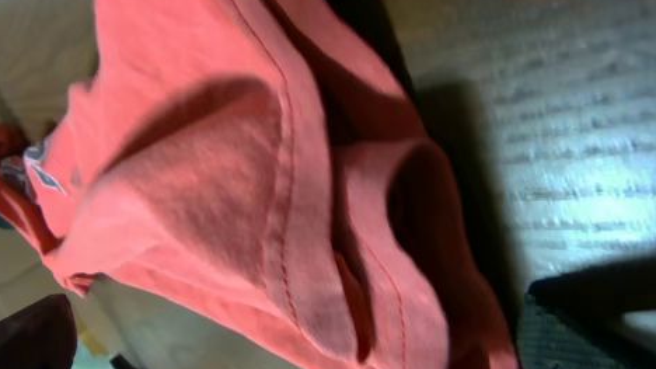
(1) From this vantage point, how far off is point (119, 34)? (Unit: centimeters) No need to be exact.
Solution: Close to 13 centimeters.
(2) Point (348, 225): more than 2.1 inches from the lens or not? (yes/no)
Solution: Yes
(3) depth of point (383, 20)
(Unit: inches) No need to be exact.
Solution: 4 inches.
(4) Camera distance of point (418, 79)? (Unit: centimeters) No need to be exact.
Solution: Looks like 9 centimeters.
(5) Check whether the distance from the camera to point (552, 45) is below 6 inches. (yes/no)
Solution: Yes
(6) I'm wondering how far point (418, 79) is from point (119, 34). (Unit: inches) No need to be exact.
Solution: 4 inches or so.
